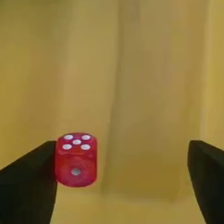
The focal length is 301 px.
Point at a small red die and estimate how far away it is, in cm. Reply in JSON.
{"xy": [75, 159], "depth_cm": 9.7}
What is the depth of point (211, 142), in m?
0.19
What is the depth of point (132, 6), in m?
0.20
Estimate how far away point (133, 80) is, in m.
0.20
